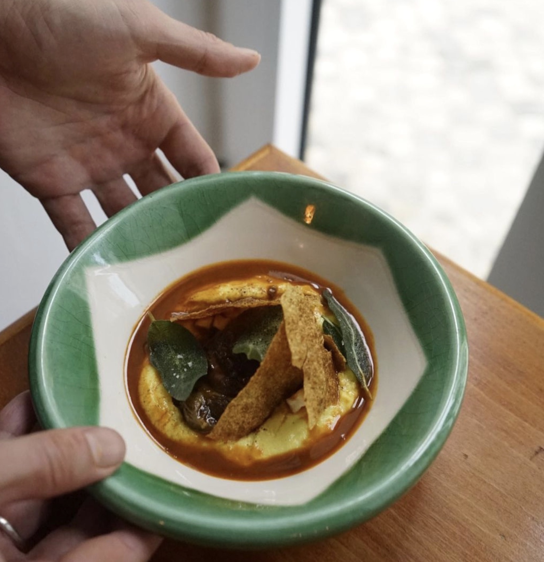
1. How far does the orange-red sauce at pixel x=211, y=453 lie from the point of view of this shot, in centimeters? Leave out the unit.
38.5
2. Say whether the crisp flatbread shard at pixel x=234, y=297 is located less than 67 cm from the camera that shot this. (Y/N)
Y
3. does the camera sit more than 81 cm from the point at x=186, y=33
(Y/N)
N
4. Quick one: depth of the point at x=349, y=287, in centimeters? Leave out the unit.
44.4
